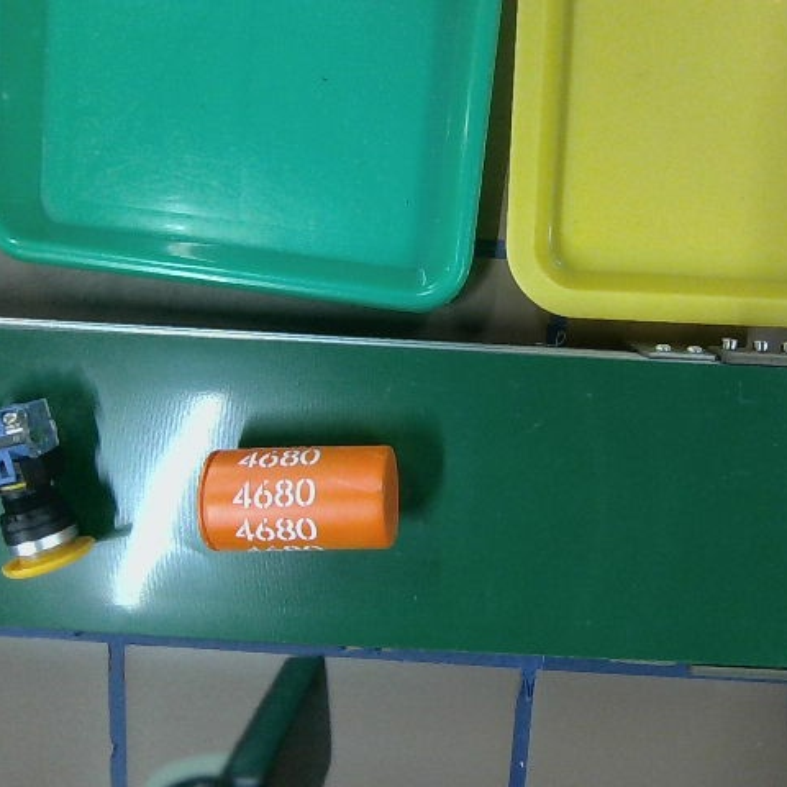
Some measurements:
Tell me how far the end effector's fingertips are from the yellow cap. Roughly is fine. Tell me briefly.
About 29cm.

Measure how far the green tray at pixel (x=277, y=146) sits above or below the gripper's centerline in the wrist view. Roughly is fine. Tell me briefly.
Looks like 17cm up.

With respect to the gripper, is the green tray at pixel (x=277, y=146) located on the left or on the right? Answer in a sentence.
I'd say left.

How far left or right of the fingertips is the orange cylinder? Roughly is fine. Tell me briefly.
Roughly 9cm left.

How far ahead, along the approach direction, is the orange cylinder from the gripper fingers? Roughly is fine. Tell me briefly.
The orange cylinder: 17cm.

